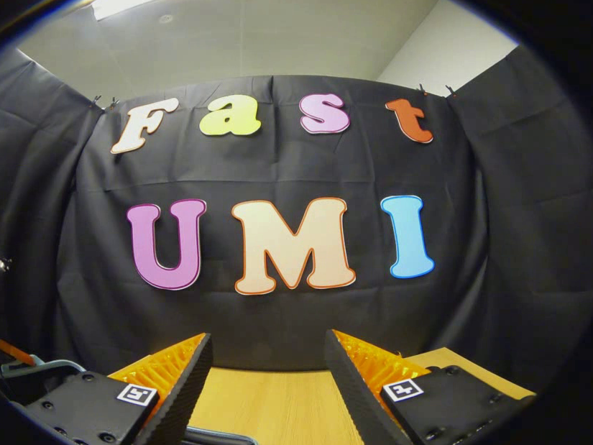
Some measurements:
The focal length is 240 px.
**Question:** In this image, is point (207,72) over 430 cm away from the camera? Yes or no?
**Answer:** no

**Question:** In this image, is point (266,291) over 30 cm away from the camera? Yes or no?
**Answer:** yes

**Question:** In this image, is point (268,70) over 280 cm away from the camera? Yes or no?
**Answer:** no

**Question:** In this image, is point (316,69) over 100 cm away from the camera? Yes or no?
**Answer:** yes

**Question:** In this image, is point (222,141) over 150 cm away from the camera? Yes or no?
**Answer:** no

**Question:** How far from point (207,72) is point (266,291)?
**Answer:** The distance is about 2461 mm.

